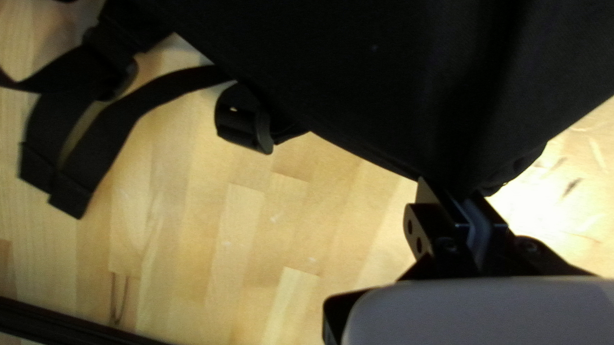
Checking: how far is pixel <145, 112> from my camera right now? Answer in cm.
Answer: 24.3
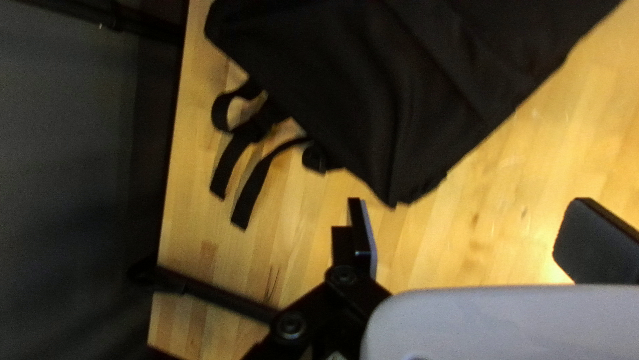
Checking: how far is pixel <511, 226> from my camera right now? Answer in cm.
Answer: 43.1
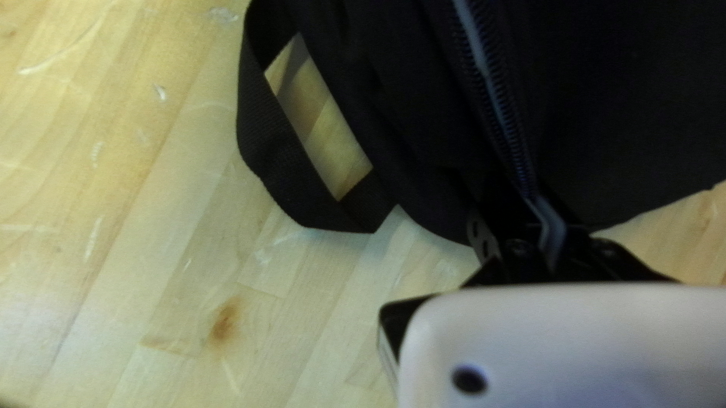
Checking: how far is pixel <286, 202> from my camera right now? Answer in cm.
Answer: 19.2
